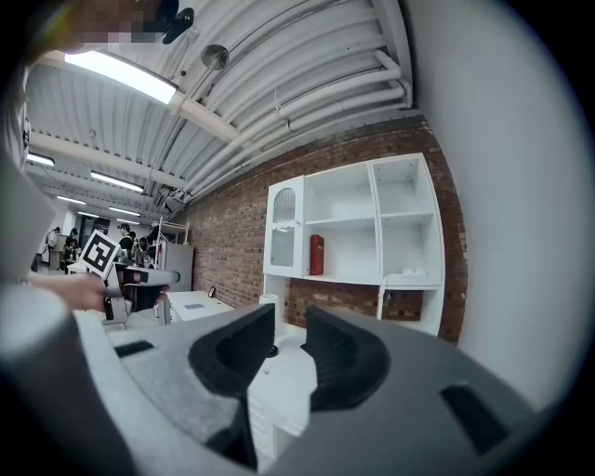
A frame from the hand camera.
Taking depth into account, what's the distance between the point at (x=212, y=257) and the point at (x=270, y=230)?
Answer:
58 in
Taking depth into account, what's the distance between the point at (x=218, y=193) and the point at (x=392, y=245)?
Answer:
96 in
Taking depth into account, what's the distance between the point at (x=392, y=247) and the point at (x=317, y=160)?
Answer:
39 in
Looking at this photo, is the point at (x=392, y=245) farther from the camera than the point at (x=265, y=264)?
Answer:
no
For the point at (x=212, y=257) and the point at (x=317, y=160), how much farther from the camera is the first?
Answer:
29 in
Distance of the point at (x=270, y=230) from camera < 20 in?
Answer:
no
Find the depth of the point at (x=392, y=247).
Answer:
29 in
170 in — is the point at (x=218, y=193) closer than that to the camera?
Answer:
yes
